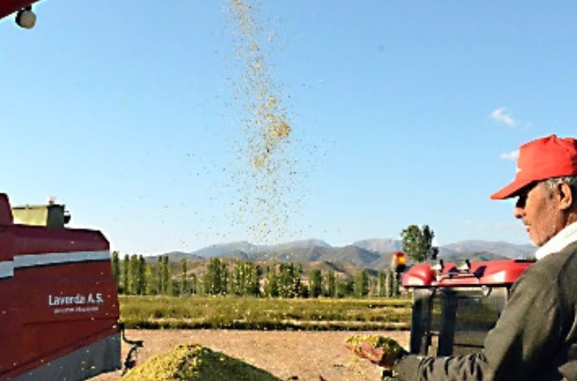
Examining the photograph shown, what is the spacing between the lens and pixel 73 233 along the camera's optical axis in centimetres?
658

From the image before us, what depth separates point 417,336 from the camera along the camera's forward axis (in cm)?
567

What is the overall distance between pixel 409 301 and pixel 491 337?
38.2m

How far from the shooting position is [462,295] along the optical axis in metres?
5.40

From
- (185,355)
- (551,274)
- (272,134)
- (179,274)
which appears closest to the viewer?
(551,274)

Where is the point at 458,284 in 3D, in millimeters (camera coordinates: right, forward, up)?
(1092, 5353, -604)

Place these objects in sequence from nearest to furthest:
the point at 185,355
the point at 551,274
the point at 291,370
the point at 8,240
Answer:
the point at 551,274 < the point at 185,355 < the point at 8,240 < the point at 291,370

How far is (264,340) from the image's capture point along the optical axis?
75.0ft

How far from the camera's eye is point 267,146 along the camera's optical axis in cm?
482

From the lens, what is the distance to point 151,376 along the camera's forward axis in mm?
3266

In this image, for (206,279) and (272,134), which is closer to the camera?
(272,134)

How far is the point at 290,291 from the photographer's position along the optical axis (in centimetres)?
874

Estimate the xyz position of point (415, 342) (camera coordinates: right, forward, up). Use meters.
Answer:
(0.86, 5.67, -1.03)

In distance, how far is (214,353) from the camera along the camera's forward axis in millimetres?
3613

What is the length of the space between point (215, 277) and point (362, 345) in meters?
45.9

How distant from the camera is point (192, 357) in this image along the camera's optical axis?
11.3 ft

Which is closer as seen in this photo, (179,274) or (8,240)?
(8,240)

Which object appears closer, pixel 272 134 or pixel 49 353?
pixel 272 134

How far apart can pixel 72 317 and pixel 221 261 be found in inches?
1733

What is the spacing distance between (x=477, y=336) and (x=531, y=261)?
0.60 meters

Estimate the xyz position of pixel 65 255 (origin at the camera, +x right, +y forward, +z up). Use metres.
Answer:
(-1.67, 6.39, -0.49)

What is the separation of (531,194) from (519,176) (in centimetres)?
6

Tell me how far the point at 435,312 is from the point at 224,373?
247 cm
